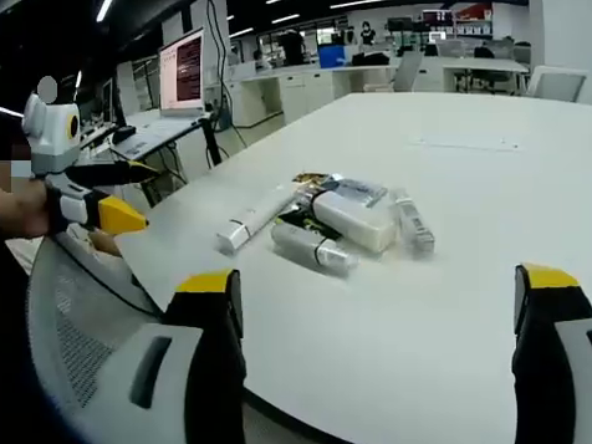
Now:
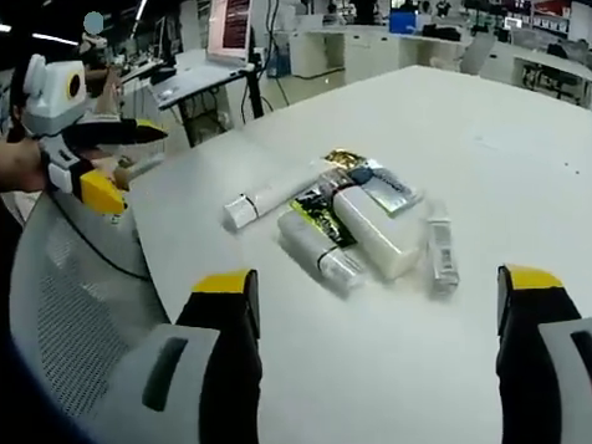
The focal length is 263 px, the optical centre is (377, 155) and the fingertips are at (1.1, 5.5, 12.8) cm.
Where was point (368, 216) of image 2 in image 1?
[346, 210]
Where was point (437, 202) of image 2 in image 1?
[398, 190]
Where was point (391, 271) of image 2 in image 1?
[376, 246]
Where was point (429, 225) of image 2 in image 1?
[397, 206]
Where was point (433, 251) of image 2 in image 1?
[406, 222]
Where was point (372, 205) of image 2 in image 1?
[347, 202]
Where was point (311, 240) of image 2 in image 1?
[304, 240]
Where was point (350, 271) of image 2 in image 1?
[343, 255]
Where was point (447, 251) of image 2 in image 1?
[416, 219]
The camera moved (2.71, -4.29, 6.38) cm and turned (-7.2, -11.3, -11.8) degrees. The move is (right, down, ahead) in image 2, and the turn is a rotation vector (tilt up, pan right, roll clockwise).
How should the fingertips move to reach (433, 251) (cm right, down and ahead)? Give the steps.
Match in image 1: (406, 222)
Lens distortion: too large to triangulate
Depth by eye: about 25.4 cm
Right of the camera: about 5.8 cm
Down from the camera: about 10.0 cm
From the fingertips = (right, down, depth) - fingertips = (5.8, 10.0, 25.4) - (1.1, 5.5, 12.8) = (4.7, 4.5, 12.6) cm
Between the fingers? no
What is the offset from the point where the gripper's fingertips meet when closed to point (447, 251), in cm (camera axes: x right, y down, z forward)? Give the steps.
Match in image 1: (416, 219)
Lens distortion: too large to triangulate
Depth by eye: about 25.2 cm
Right of the camera: about 7.2 cm
Down from the camera: about 10.0 cm
From the fingertips = (right, down, depth) - fingertips = (7.2, 10.0, 25.2) - (1.1, 5.5, 12.8) = (6.1, 4.5, 12.4) cm
Between the fingers? no
